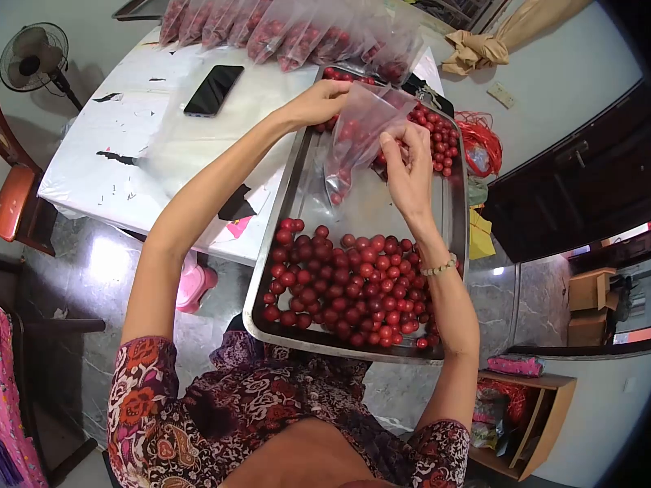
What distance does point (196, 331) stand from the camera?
1051mm

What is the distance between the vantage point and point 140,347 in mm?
170

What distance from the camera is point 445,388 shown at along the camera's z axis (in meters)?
0.275

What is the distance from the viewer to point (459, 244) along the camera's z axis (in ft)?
1.544

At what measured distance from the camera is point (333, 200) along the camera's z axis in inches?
17.03

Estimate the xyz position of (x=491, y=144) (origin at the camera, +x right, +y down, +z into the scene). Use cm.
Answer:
(88.6, -50.7, 102.4)

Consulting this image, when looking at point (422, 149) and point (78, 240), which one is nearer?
point (422, 149)

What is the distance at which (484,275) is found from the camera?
164.3 cm

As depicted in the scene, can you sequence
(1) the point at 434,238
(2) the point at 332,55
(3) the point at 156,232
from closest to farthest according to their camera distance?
(3) the point at 156,232 < (1) the point at 434,238 < (2) the point at 332,55

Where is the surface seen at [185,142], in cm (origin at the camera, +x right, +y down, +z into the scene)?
(-25.6, -19.1, 38.6)

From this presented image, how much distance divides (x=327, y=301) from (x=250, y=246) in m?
0.153

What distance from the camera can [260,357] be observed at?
18.58 inches

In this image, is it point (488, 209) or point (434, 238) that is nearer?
point (434, 238)

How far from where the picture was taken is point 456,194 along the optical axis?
0.503 meters

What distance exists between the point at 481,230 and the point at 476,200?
285 mm

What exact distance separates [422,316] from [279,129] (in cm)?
39.1

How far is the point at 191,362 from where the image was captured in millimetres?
993

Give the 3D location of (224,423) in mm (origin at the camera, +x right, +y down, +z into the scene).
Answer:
(-91, 174, 180)

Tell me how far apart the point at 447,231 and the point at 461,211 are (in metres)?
0.053

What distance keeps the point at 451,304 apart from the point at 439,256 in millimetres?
75

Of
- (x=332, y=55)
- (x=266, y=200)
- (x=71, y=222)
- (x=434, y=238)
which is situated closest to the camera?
(x=434, y=238)

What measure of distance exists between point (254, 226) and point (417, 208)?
25.7 cm
